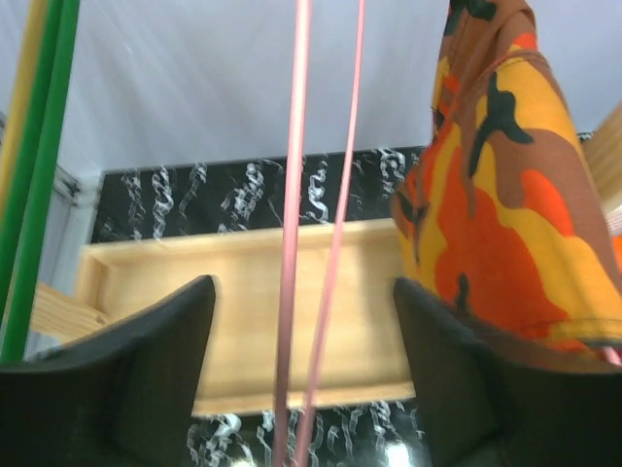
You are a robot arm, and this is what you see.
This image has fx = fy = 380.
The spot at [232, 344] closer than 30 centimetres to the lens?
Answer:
No.
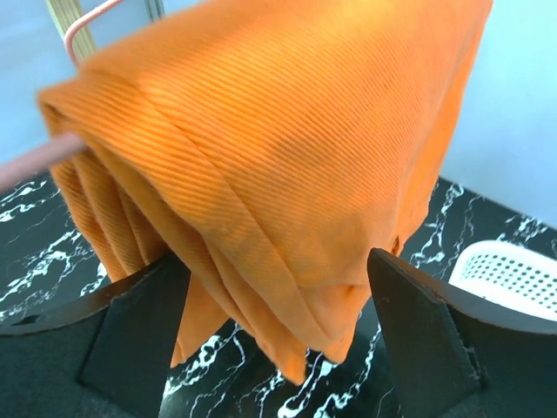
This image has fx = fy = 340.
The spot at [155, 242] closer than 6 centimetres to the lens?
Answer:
No.
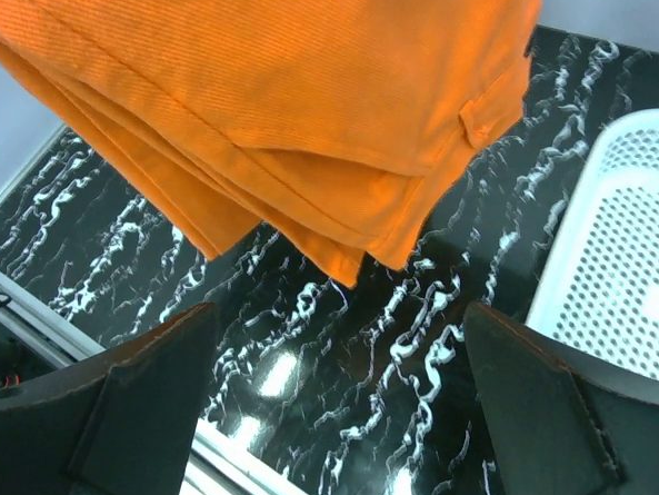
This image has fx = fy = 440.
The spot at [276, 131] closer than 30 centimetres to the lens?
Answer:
Yes.
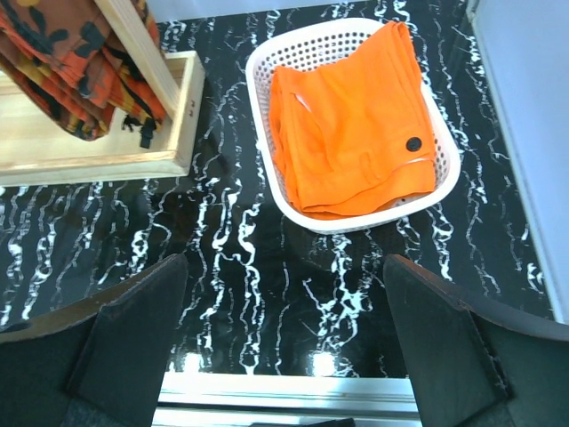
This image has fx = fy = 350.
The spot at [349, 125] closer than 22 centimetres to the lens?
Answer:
No.
